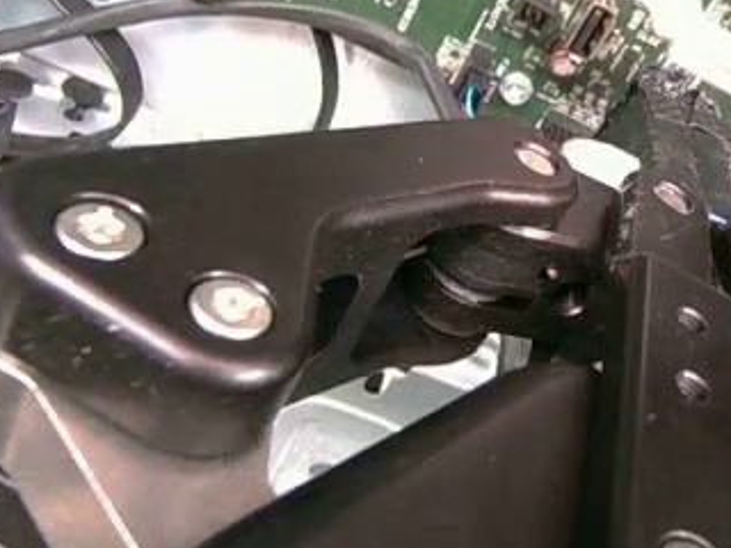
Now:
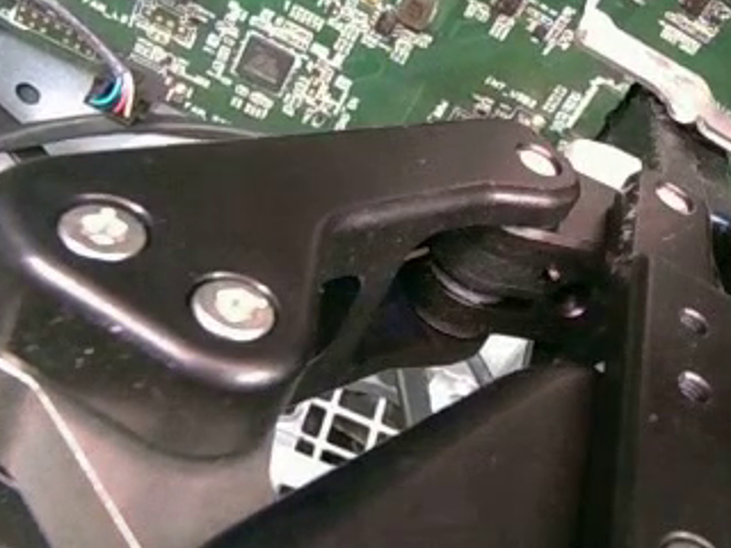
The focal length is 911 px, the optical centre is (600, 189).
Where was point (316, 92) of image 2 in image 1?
out of view
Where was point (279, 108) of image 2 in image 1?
out of view
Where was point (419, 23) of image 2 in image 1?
out of view
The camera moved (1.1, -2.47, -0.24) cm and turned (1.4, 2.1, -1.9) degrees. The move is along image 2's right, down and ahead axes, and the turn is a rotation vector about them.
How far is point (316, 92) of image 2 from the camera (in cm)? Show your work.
In image 1: out of view, so can't triangulate
Depth by eye ~ 20.8 cm
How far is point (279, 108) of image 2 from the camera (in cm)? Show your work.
In image 1: out of view, so can't triangulate
Depth by eye ~ 21.0 cm
